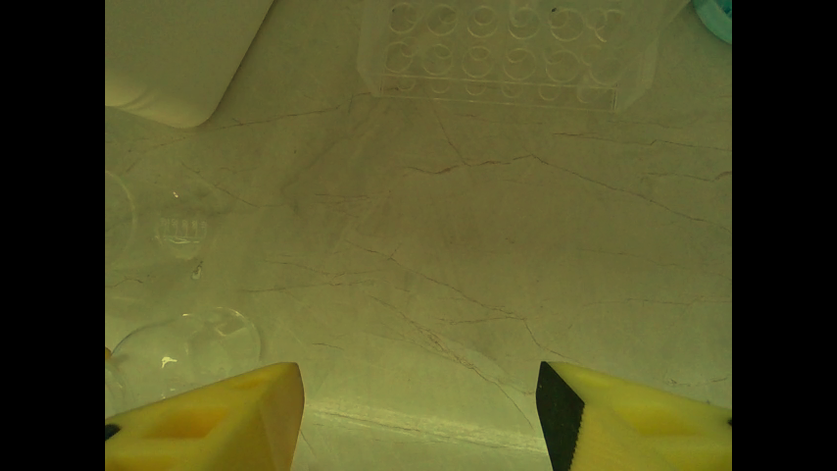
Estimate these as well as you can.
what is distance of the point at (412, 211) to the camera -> Roughly 0.211 meters.
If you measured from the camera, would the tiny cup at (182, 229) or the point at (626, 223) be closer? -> The point at (626, 223) is closer.
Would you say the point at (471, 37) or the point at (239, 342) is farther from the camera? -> The point at (239, 342) is more distant.
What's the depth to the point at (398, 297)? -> 0.211 meters, roughly.
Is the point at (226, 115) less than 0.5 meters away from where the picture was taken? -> yes
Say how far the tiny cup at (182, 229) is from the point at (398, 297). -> 0.138 meters or so.
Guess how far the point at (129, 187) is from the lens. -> Close to 0.237 meters.
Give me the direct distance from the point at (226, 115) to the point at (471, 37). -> About 0.149 meters.
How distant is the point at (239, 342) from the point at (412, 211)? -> The distance is about 0.127 meters.
